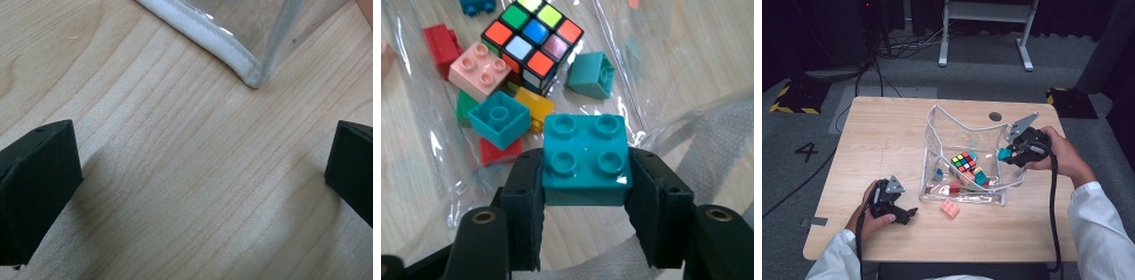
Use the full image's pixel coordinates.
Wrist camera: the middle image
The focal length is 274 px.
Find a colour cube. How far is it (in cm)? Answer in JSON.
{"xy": [532, 34], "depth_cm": 19.9}
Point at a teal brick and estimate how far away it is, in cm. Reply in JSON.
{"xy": [586, 161], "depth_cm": 8.6}
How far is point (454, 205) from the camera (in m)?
0.225
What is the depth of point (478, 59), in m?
0.197
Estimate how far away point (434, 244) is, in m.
0.217
